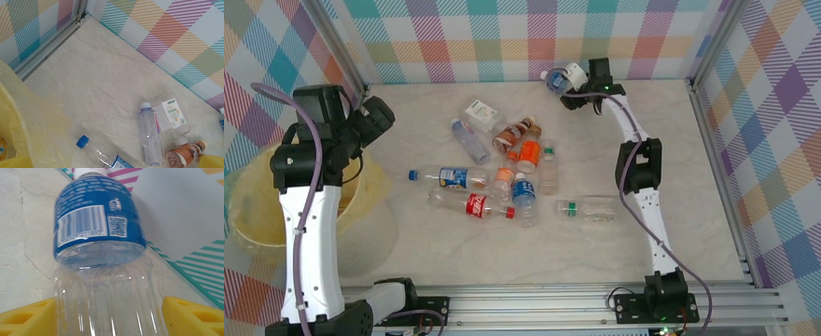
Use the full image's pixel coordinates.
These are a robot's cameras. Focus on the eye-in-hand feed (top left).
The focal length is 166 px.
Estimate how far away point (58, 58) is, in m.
0.494
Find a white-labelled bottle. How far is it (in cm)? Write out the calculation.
Location: (171, 116)
Edge pixels: (163, 95), (181, 144)
Size in the image = sqrt((181 - 163)**2 + (144 - 95)**2) = 52 px
True size ~ 16.0 cm
Distance from the camera = focal length * true size / size in the image = 166 * 16.0 / 52 = 51.1 cm
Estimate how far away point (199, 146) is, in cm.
51.2
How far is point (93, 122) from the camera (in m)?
0.462
